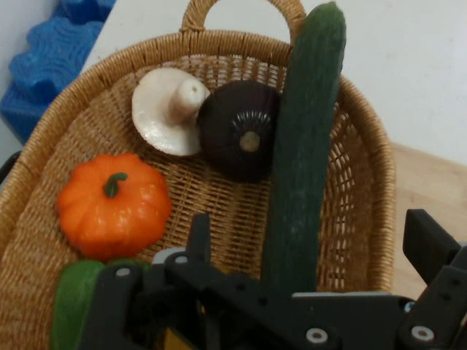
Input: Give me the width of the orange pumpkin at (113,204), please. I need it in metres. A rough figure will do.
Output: roughly 0.08 metres
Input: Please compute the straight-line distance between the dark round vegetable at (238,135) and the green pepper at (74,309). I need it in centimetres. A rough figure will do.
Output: Straight line: 16 centimetres.
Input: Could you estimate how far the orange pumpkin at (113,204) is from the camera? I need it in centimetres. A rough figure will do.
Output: 32 centimetres from the camera.
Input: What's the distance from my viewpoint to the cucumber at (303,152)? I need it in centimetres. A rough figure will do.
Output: 29 centimetres from the camera.
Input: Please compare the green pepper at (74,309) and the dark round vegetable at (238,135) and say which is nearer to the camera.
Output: That would be the green pepper.
